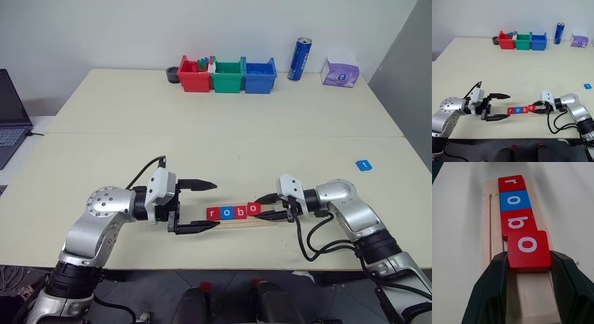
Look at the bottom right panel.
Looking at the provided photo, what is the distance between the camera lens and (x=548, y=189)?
0.175 meters

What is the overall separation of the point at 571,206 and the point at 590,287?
119 mm

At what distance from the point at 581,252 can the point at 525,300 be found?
0.069 m

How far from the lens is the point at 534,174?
0.196 m

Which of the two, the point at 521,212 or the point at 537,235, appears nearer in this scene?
the point at 537,235

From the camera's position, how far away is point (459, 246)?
134 mm

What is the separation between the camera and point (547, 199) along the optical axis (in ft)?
0.540

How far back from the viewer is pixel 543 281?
101 millimetres

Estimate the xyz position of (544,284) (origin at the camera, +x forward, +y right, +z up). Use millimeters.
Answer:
(99, 24, -31)

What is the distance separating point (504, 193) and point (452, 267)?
0.095m

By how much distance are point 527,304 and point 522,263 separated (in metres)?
0.029

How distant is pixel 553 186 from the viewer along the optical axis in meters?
0.179

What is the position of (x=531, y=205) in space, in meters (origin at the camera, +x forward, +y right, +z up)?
(0.145, 0.021, 0.041)

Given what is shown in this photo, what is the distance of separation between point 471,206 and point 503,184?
48mm

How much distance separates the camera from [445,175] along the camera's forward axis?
209mm

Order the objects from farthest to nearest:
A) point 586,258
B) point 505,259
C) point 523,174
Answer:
point 523,174 > point 586,258 > point 505,259

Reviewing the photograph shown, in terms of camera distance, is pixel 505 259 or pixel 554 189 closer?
pixel 505 259

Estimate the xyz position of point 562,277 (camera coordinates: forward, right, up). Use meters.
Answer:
(0.071, 0.027, -0.019)

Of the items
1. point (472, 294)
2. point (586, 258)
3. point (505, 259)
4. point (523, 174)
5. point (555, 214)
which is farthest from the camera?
point (523, 174)

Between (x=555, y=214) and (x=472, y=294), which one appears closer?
(x=472, y=294)

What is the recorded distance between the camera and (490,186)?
171mm

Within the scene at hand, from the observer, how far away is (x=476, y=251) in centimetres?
12.9
